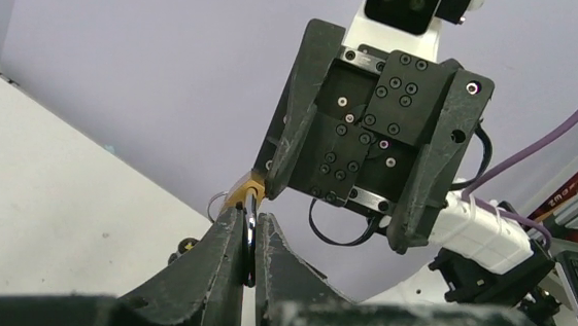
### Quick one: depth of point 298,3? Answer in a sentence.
From where the picture was taken, point 298,3 is about 0.738 m away.

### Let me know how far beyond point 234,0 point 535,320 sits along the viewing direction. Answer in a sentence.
How much farther point 535,320 is than point 234,0 from the camera: 0.663 m.

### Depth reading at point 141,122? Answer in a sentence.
Point 141,122 appears at a camera distance of 0.895 m.

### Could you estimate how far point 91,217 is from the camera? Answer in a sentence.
In this image, the depth of point 91,217 is roughly 0.739 m.

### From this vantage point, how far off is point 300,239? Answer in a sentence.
The camera is separated from point 300,239 by 0.925 m.

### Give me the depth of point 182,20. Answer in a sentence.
Point 182,20 appears at a camera distance of 0.787 m.

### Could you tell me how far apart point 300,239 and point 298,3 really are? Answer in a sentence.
The estimated distance from point 298,3 to point 300,239 is 0.460 m.

